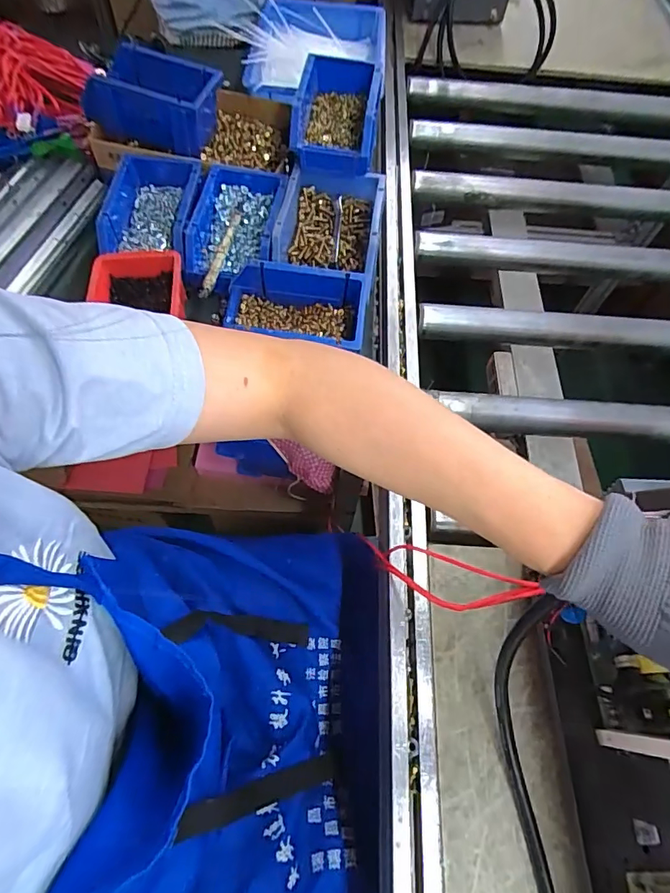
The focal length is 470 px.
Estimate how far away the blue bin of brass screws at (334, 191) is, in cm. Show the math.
Opposite edges: (273, 225), (380, 239)
Actual size ≈ 13.4 cm
Apparent size = √((380 - 273)² + (239 - 225)²) = 108 px
Distance from the camera = focal length × actual size / apparent size = 470 × 13.4 / 108 = 58.3 cm
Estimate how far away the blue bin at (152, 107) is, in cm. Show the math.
Opposite edges: (87, 83), (215, 123)
Actual size ≈ 18.2 cm
Apparent size = √((215 - 87)² + (123 - 83)²) = 134 px
Distance from the camera = focal length × actual size / apparent size = 470 × 18.2 / 134 = 63.8 cm
